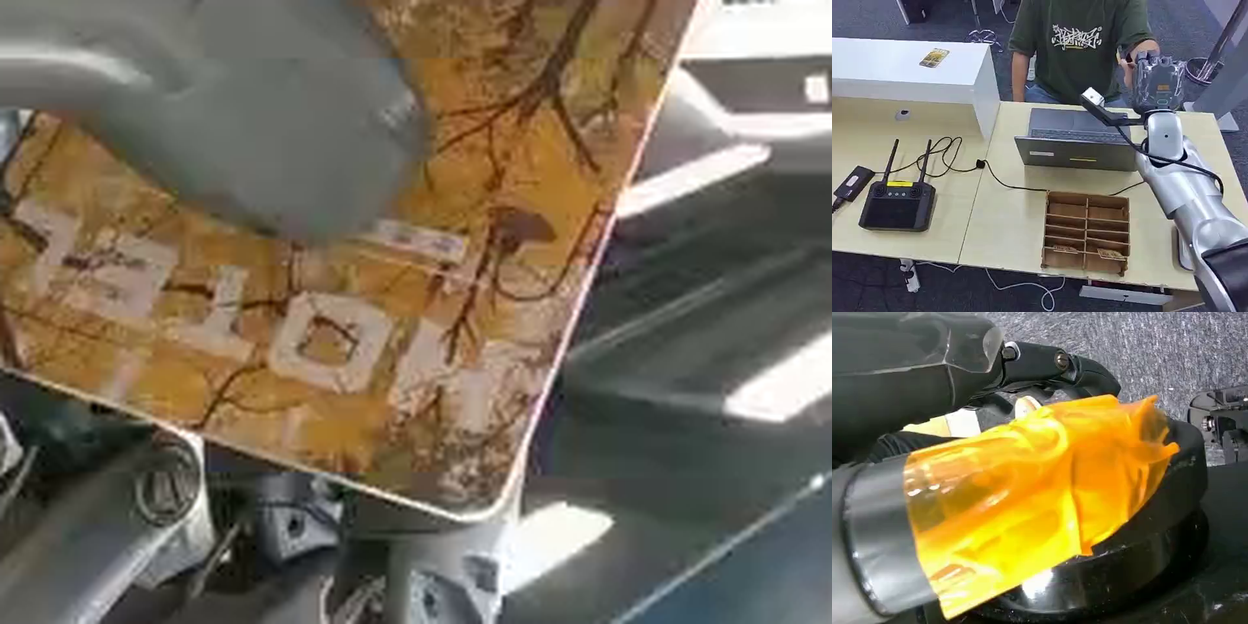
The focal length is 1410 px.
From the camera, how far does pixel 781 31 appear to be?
6900 millimetres

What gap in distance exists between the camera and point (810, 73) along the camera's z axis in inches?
269.07

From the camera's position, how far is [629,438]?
4.410m

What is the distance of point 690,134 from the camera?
294.26 inches
